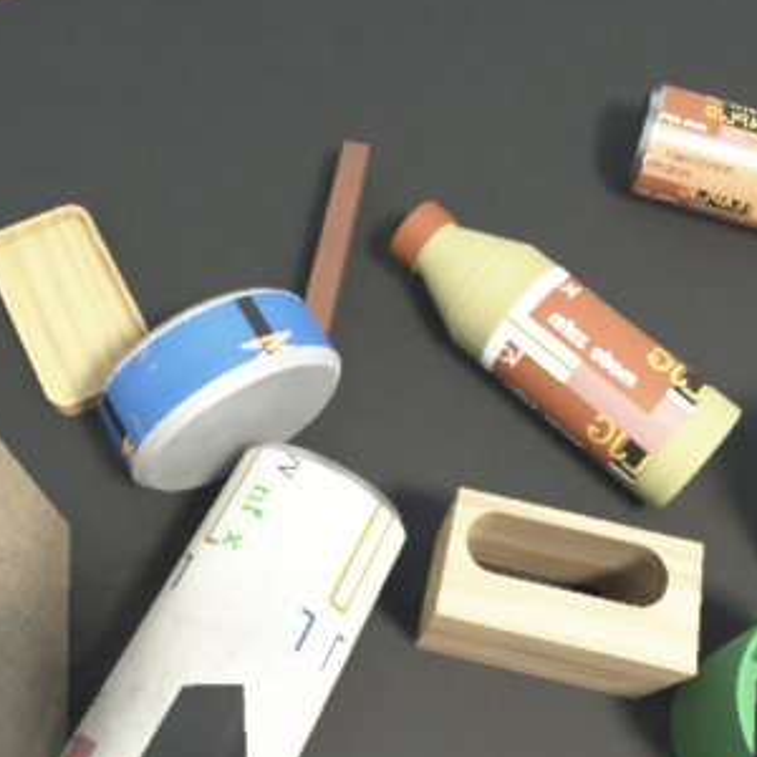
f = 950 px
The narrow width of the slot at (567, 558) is 0.021 m.
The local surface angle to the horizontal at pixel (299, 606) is 25 deg.
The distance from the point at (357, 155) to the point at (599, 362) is 0.151 m.
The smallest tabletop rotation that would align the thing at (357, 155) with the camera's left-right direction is 80 deg.
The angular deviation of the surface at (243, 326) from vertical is 75 deg.
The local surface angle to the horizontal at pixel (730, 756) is 88 deg.
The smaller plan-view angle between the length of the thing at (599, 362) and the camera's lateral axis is 43 deg.
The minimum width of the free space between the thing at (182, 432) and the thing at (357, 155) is 0.004 m.
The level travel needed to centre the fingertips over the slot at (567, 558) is 0.086 m.
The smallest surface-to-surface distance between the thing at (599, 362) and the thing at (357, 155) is 0.019 m.
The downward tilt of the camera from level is 66 deg.
